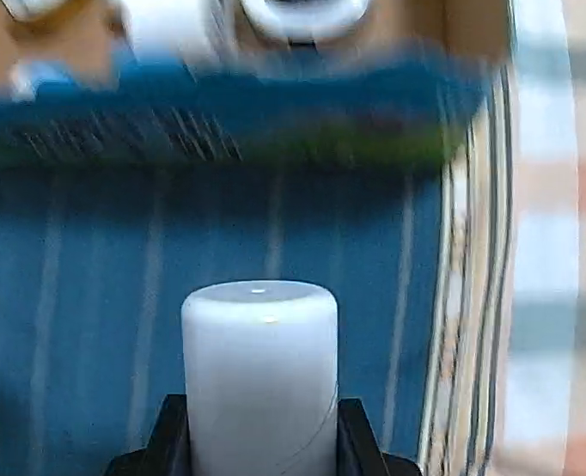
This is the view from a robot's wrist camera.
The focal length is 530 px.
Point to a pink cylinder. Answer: I can't tell, because I don't see any pink cylinder.
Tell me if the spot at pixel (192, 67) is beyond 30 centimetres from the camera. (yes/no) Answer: No
